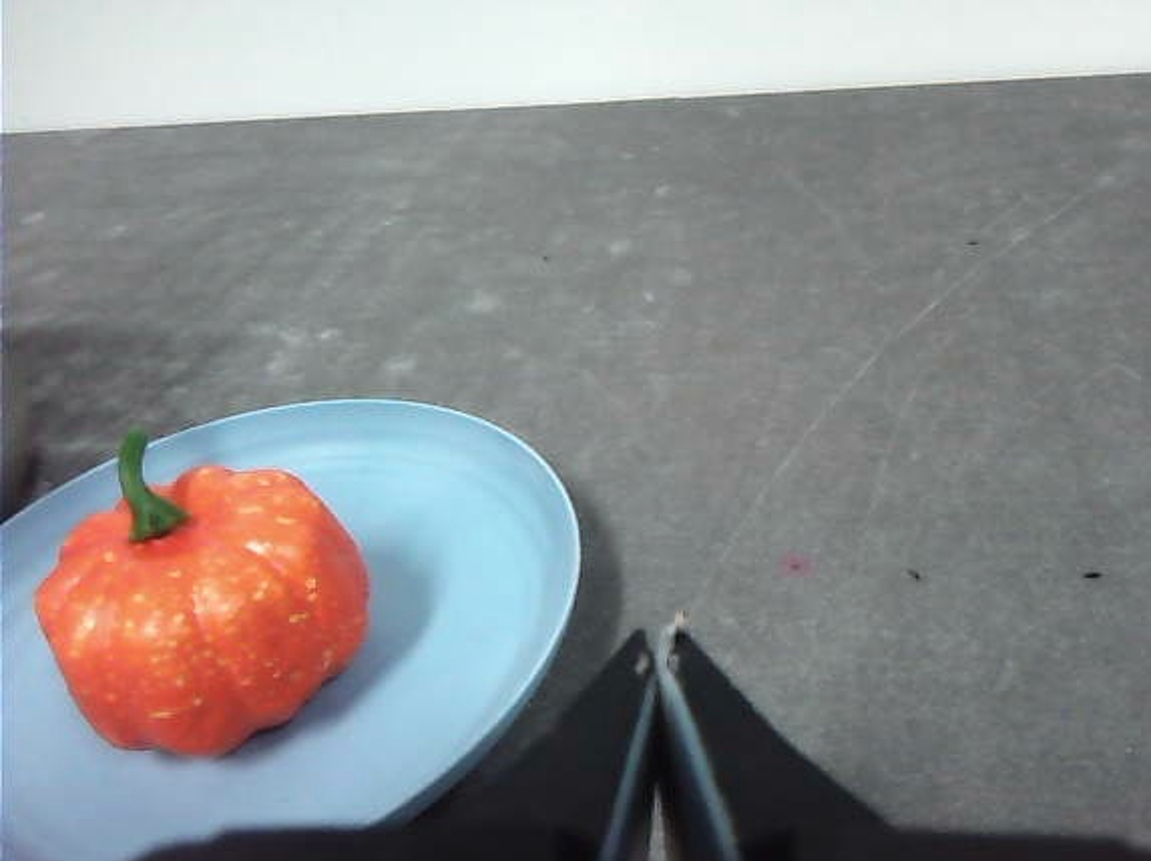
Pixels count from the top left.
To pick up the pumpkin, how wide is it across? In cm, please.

7.8 cm.

